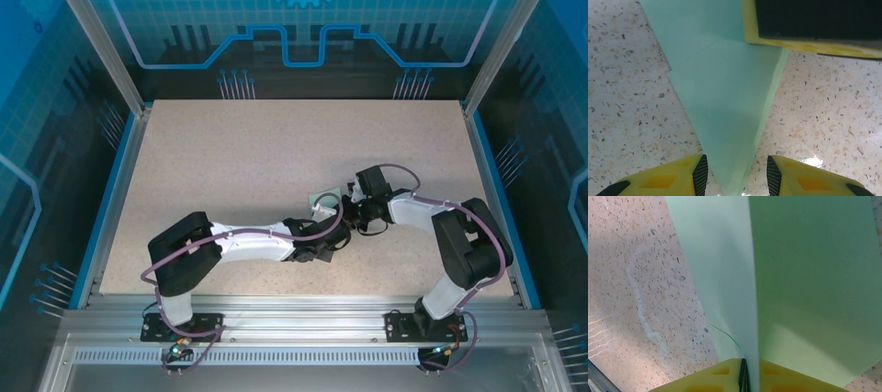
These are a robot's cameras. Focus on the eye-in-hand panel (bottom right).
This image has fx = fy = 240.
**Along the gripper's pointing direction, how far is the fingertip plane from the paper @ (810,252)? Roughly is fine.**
Along the tool axis, the paper @ (810,252) sits beyond the tool tip by 1 cm.

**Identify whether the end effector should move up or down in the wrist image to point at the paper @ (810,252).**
Per the wrist feed, pointing the jaws at the paper @ (810,252) needs a move up.

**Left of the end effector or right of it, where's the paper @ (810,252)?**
With the gripper as reference, the paper @ (810,252) sits to the right.

